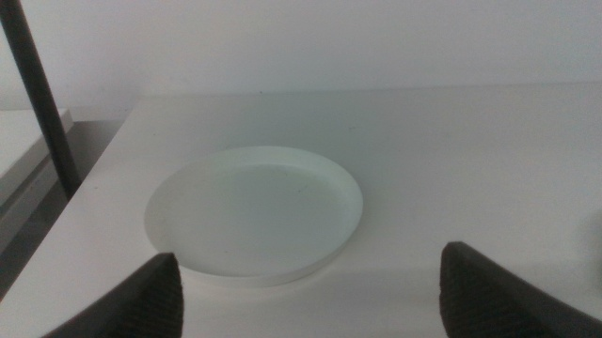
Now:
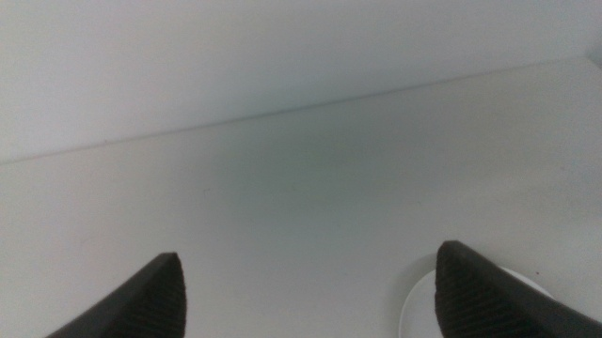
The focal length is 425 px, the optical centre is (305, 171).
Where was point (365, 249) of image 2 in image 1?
[541, 181]
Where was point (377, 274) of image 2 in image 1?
[561, 202]
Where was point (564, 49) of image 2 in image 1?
out of view
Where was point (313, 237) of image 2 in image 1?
[472, 165]
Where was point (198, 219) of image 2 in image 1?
[340, 140]
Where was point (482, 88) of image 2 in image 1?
out of view
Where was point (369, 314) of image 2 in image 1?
[554, 232]
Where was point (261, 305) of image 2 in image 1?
[409, 206]
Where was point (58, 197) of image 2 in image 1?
[210, 114]
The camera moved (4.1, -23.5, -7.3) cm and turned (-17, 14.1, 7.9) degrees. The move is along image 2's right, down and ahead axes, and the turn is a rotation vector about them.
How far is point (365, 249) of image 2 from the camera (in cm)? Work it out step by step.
Same point in image 1: (541, 181)
Lens distortion: small
With the camera's turn undone = (541, 181) rotated by (17, -14.1, -7.9) degrees = (416, 33)
Shift in y = 33 - 249 = -216 px
Pixels from centre = 33 - 171 = -138 px
Depth = (focal length * move down - pixels from centre * move ahead) / shift = (425 * (-23.5) - (-138) * (-7.3)) / (-216) = (-9987.5 - 1007.4) / (-216) = -10994.9 / (-216) = 50.9 cm
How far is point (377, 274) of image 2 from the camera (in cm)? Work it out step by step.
Same point in image 1: (561, 202)
Lens distortion: small
With the camera's turn undone = (561, 202) rotated by (17, -14.1, -7.9) degrees = (433, 51)
Shift in y = 51 - 274 = -223 px
Pixels from centre = 51 - 171 = -120 px
Depth = (focal length * move down - pixels from centre * move ahead) / shift = (425 * (-23.5) - (-120) * (-7.3)) / (-223) = (-9987.5 - 876) / (-223) = -10863.5 / (-223) = 48.7 cm
